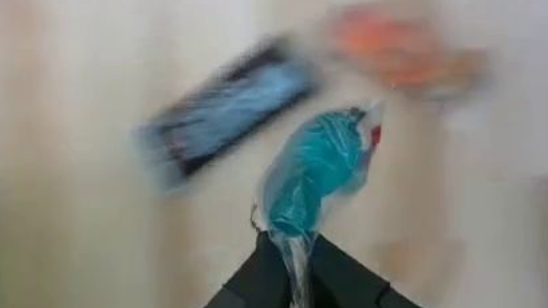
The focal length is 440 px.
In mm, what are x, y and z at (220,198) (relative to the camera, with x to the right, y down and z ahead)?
(-23, 19, 180)

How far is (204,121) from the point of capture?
0.568 feet

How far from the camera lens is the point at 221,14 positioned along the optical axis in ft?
0.597

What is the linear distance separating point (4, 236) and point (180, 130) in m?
0.088

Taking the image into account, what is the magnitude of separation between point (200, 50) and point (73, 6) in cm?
5.6

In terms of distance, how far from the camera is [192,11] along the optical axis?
181 mm

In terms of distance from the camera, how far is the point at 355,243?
0.182 meters

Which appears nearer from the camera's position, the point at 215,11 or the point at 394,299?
the point at 394,299

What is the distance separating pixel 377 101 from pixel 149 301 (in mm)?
127

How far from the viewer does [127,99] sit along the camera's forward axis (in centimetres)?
17.9

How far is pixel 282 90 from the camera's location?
177mm

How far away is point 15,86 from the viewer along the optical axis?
17.7 cm

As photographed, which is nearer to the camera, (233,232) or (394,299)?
(394,299)

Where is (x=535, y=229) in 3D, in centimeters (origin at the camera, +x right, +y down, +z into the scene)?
(11.0, 3.2, 18.6)

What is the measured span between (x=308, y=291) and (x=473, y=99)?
13.4cm

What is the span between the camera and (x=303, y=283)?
90 mm

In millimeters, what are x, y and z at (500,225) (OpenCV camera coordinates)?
(95, 30, 185)

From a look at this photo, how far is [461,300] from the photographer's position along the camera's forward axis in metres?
0.184

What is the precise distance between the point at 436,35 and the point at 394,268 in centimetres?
9.9

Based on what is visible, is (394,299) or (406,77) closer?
(394,299)

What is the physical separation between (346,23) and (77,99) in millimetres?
117
